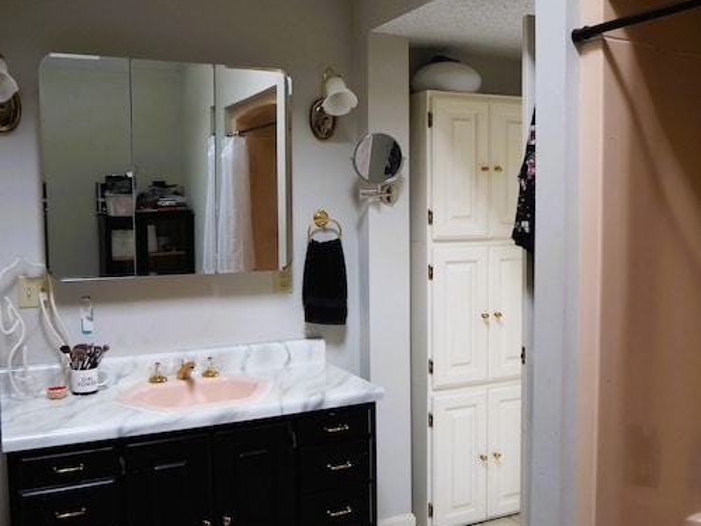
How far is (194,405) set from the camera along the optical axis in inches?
105

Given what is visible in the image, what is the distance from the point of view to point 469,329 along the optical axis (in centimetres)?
324

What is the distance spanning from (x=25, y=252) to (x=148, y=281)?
1.47ft

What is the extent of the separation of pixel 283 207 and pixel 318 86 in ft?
1.83

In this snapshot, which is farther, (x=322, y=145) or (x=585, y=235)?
(x=322, y=145)

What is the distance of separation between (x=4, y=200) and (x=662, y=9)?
2.21m

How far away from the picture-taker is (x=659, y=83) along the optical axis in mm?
1980

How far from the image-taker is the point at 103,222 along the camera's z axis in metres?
2.62

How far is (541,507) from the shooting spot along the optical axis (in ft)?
6.52

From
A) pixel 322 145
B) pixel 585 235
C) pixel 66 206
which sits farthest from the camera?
pixel 322 145

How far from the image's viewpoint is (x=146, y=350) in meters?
2.79

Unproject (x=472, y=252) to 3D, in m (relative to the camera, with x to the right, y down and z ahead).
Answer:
(0.56, -0.05, 3.23)

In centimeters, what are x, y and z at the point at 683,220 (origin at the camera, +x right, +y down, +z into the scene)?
(99, -13, 207)

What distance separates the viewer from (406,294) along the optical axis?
3.16 m

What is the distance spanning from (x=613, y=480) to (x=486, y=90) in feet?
7.15

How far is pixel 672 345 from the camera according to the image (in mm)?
2070

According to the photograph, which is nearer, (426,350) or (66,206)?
(66,206)

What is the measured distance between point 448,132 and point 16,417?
81.1 inches

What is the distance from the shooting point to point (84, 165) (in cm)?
258

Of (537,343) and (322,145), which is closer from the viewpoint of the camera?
(537,343)

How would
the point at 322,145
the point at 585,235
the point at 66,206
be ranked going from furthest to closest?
1. the point at 322,145
2. the point at 66,206
3. the point at 585,235

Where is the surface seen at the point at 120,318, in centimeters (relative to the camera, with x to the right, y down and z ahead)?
(-89, 22, 274)

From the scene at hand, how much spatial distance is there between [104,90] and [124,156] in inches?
9.6
